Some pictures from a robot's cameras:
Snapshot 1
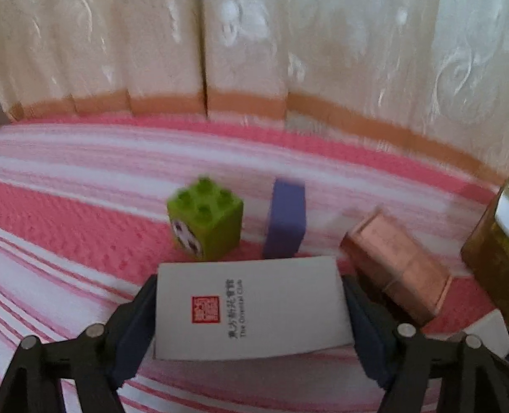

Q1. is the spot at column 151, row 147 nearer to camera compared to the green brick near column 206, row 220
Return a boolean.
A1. false

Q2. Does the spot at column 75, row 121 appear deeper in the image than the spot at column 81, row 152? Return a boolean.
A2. true

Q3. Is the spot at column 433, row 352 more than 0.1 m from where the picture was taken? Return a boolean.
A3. false

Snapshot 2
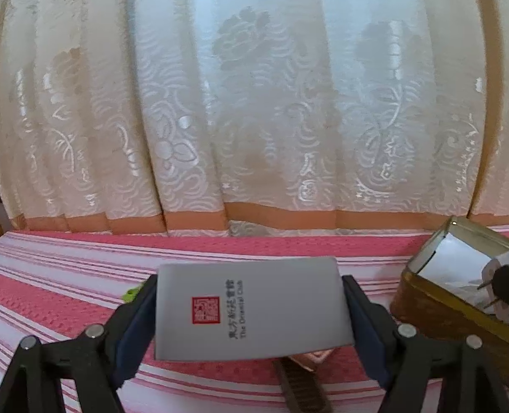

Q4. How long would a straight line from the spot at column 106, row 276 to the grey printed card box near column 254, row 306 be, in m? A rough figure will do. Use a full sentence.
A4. The estimated distance from the grey printed card box near column 254, row 306 to the spot at column 106, row 276 is 0.25 m.

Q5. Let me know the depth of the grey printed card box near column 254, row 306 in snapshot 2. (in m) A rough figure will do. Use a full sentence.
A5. The distance from the camera to the grey printed card box near column 254, row 306 in snapshot 2 comes out to 0.09 m.

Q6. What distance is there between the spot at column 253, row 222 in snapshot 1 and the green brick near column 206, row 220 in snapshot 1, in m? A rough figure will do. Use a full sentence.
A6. The 3D distance between the spot at column 253, row 222 in snapshot 1 and the green brick near column 206, row 220 in snapshot 1 comes to 0.06 m.

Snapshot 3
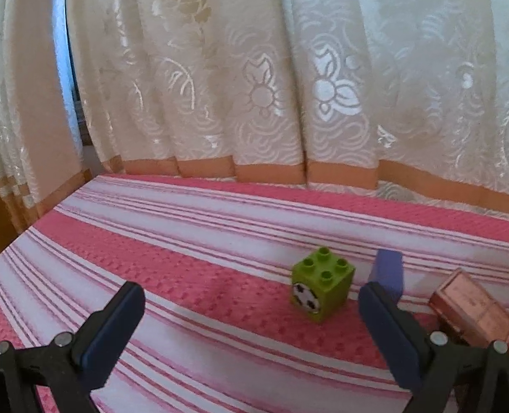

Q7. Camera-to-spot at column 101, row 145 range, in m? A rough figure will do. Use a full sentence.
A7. The spot at column 101, row 145 lies at roughly 0.41 m from the camera.

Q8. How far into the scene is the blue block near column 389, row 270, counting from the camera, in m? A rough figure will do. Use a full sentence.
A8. The distance from the camera to the blue block near column 389, row 270 is 0.15 m.

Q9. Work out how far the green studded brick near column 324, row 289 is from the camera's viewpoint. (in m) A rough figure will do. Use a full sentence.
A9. Measured from the camera, the green studded brick near column 324, row 289 is 0.15 m away.

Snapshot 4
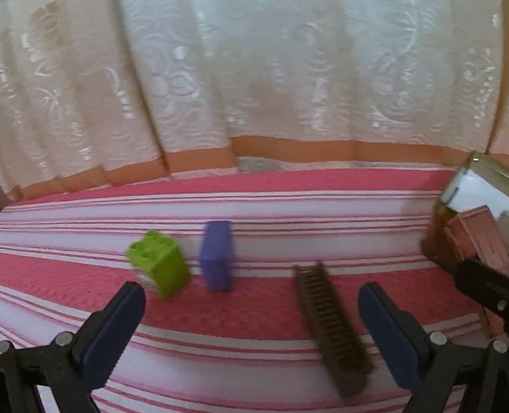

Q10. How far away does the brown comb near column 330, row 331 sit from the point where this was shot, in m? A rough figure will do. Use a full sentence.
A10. Measured from the camera, the brown comb near column 330, row 331 is 0.13 m away.

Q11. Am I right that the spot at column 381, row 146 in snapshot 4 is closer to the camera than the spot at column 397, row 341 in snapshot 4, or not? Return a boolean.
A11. false

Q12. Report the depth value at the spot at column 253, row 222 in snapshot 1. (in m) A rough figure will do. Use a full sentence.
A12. The distance between the lens and the spot at column 253, row 222 in snapshot 1 is 0.18 m.

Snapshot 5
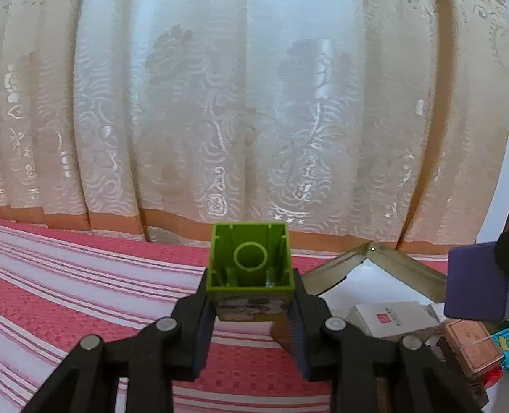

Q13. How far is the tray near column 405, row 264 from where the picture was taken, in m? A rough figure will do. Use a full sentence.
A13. The camera is separated from the tray near column 405, row 264 by 0.30 m.

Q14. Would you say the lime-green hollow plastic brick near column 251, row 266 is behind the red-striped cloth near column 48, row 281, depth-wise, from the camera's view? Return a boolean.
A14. false

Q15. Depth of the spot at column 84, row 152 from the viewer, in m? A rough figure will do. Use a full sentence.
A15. In this image, the depth of the spot at column 84, row 152 is roughly 0.28 m.

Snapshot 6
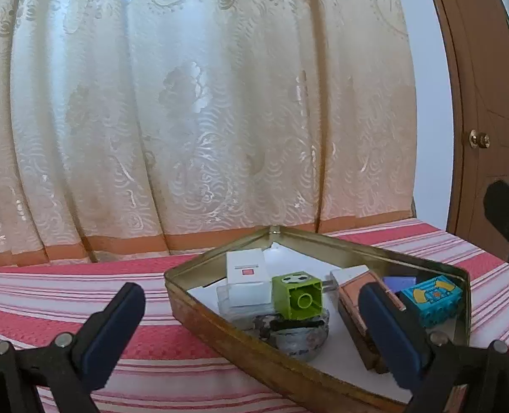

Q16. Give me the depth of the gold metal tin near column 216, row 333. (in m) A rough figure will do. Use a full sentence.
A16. From where the picture was taken, the gold metal tin near column 216, row 333 is about 0.20 m away.

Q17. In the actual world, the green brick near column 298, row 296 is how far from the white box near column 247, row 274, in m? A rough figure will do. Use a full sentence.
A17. Measured point to point, the green brick near column 298, row 296 and the white box near column 247, row 274 are 0.06 m apart.

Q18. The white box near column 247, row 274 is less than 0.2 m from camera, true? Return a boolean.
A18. false

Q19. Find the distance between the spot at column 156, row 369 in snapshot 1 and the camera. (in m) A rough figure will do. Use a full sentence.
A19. The camera sees the spot at column 156, row 369 in snapshot 1 at a depth of 0.10 m.

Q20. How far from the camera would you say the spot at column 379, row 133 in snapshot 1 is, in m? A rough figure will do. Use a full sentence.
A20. Relative to the camera, the spot at column 379, row 133 in snapshot 1 sits at a depth of 0.27 m.

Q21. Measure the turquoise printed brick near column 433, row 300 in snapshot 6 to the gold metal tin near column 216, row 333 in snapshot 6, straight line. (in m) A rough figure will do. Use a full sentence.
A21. The turquoise printed brick near column 433, row 300 in snapshot 6 and the gold metal tin near column 216, row 333 in snapshot 6 sit about 0.20 m from each other.

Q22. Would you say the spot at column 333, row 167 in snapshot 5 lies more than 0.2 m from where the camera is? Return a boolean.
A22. true

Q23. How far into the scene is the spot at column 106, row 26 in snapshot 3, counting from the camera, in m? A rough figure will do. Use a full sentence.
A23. Looking through the camera, the spot at column 106, row 26 in snapshot 3 is about 0.26 m away.

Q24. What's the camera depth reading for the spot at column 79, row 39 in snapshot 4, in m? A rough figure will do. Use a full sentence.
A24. The image puts the spot at column 79, row 39 in snapshot 4 at a depth of 0.19 m.

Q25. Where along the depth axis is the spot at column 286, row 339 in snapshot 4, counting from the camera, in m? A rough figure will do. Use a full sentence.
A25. Seen from the camera, the spot at column 286, row 339 in snapshot 4 lies at a depth of 0.15 m.

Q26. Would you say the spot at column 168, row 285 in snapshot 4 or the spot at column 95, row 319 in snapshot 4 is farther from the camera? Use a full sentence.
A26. Given the spot at column 168, row 285 in snapshot 4 and the spot at column 95, row 319 in snapshot 4, the farther one from the lens is the spot at column 168, row 285 in snapshot 4.

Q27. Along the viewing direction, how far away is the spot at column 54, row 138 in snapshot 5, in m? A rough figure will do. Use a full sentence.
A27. The distance between the lens and the spot at column 54, row 138 in snapshot 5 is 0.27 m.

